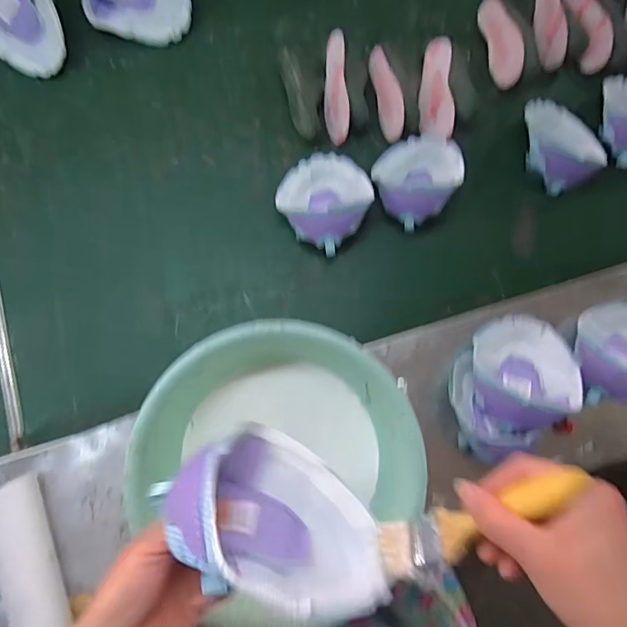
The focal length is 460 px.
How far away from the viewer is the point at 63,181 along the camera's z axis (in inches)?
26.25

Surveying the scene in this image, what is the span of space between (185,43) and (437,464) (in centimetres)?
71.8

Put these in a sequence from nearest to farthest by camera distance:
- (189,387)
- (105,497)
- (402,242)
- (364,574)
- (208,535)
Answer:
1. (208,535)
2. (364,574)
3. (189,387)
4. (105,497)
5. (402,242)

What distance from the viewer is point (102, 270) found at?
0.656 meters

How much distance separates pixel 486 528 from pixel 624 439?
0.450 m

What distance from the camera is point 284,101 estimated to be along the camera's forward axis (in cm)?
69.5

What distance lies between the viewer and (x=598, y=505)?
0.846 ft

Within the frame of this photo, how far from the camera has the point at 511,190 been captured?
0.678 meters

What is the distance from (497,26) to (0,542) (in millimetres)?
977

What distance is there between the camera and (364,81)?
68.0 cm

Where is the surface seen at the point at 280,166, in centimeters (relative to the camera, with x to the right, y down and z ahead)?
(-4.9, -21.7, 68.0)

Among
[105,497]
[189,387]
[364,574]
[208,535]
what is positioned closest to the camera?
[208,535]

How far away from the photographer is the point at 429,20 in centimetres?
72.8

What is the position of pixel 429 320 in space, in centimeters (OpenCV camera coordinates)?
(16.6, 1.0, 66.3)

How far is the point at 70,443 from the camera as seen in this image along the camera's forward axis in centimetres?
58.9

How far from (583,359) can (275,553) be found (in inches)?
19.54

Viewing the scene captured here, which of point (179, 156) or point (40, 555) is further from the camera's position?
point (179, 156)

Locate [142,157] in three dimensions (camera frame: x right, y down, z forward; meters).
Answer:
(-0.251, -0.228, 0.677)

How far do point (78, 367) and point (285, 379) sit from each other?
288mm

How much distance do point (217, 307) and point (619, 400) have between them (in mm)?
549

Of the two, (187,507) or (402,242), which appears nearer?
(187,507)

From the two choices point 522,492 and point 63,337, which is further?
point 63,337

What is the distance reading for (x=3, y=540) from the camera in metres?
0.560
